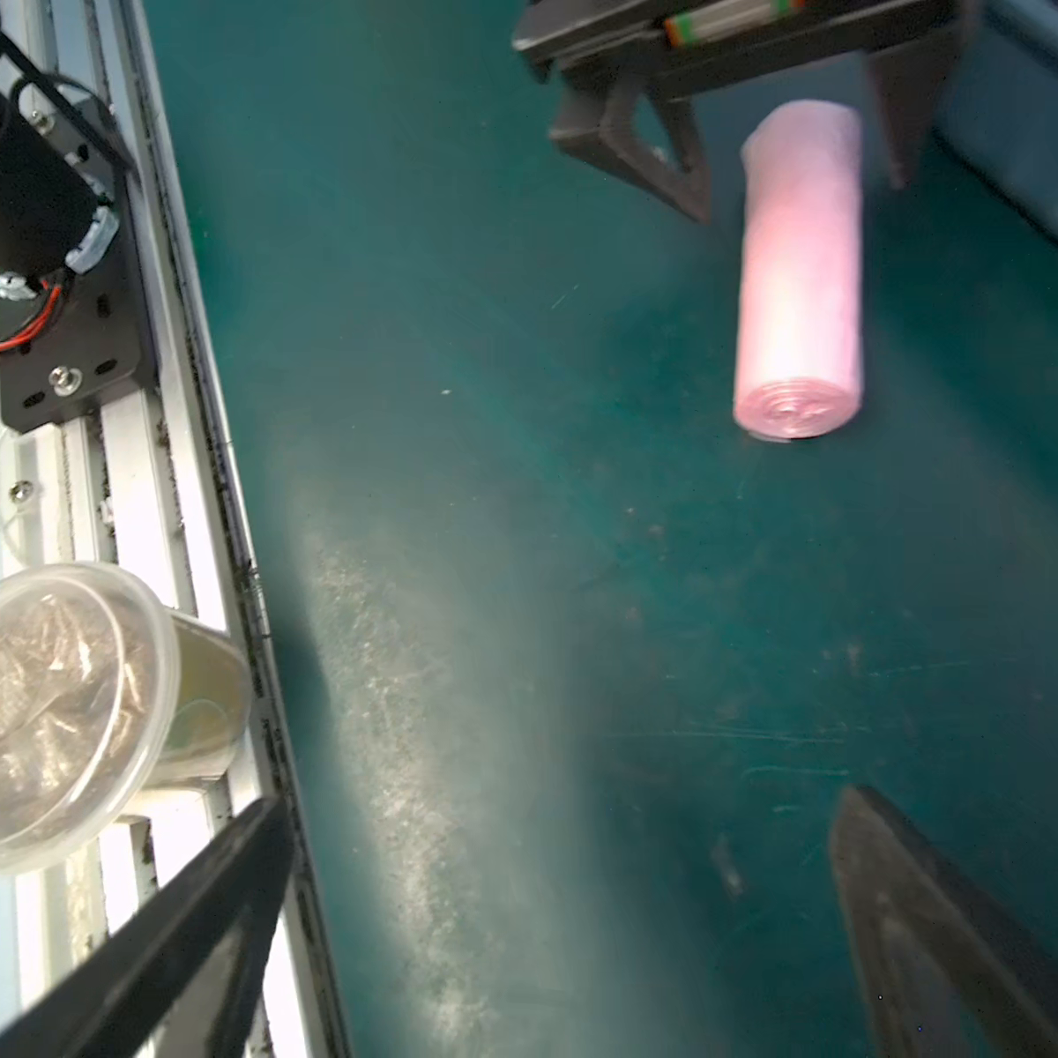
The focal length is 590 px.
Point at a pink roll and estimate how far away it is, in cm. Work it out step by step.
Pixel: (798, 314)
Opposite edges: (796, 437), (807, 100)
Size in the image = √((807 − 796)² + (437 − 100)²) = 337 px
Real size ≈ 13.2 cm
Distance = focal length × real size / size in the image = 590 × 13.2 / 337 = 23.1 cm
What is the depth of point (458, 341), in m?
0.270
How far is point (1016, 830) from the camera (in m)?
0.179
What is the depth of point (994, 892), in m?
0.175
